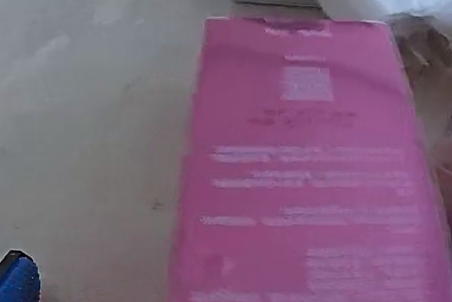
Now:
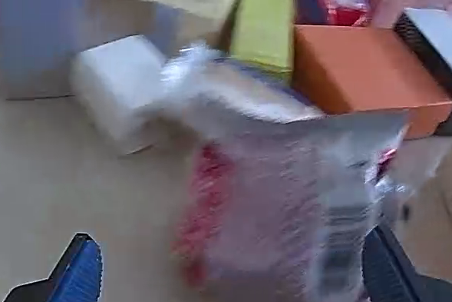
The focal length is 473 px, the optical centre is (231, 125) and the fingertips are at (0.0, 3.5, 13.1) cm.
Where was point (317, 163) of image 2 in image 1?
out of view
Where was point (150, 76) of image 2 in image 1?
out of view
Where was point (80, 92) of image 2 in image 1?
[328, 0]
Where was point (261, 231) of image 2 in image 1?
out of view
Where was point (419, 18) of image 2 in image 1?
out of view
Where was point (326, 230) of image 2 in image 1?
out of view
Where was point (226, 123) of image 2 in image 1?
out of view
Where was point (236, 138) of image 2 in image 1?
out of view
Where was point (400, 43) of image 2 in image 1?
out of view
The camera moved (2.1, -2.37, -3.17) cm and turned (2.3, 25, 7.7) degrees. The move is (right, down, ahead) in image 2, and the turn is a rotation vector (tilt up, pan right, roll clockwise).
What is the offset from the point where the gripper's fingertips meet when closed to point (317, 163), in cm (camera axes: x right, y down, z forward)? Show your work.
Match in image 1: out of view, so can't triangulate
Estimated depth ≈ 13.9 cm
Right of the camera = (x − centre x) × depth ÷ focal length = (317 − 231) × 13.9 ÷ 473 = 2.5 cm
Down from the camera = (y − centre y) × depth ÷ focal length = (163 − 125) × 13.9 ÷ 473 = 1.1 cm
Offset = (right, down, depth) − fingertips = (2.5, 1.1, 13.9) − (0.0, 3.5, 13.1) = (2.5, -2.4, 0.8) cm
If I closed now, would that point be between the fingertips? no
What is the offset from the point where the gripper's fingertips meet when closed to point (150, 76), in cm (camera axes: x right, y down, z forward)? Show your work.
Match in image 1: out of view, so can't triangulate
Estimated depth ≈ 19.4 cm
Right of the camera = (x − centre x) × depth ÷ focal length = (150 − 231) × 19.4 ÷ 473 = -3.3 cm
Down from the camera = (y − centre y) × depth ÷ focal length = (76 − 125) × 19.4 ÷ 473 = -2.0 cm
Offset = (right, down, depth) − fingertips = (-3.3, -2.0, 19.4) − (0.0, 3.5, 13.1) = (-3.3, -5.5, 6.3) cm
If I closed now, would that point be between the fingertips? no
